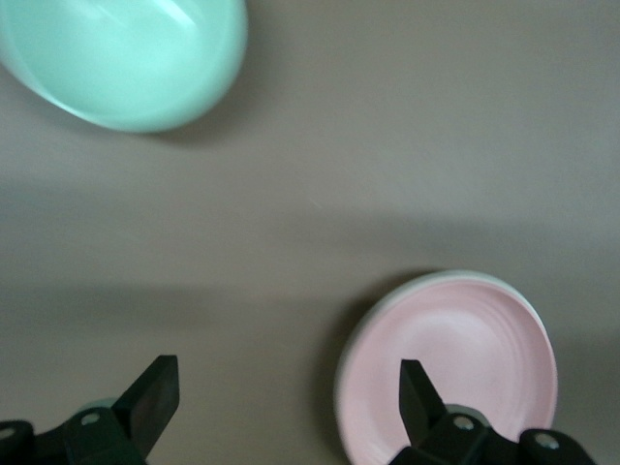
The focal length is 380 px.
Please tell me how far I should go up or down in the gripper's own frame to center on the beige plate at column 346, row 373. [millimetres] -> down: 53 millimetres
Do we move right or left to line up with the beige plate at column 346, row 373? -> right
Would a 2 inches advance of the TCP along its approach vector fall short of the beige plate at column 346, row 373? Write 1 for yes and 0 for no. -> 1
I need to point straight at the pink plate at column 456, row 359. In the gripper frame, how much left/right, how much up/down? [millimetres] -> right: 132 millimetres, down: 55 millimetres
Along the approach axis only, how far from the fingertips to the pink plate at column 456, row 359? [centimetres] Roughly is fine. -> 15 centimetres
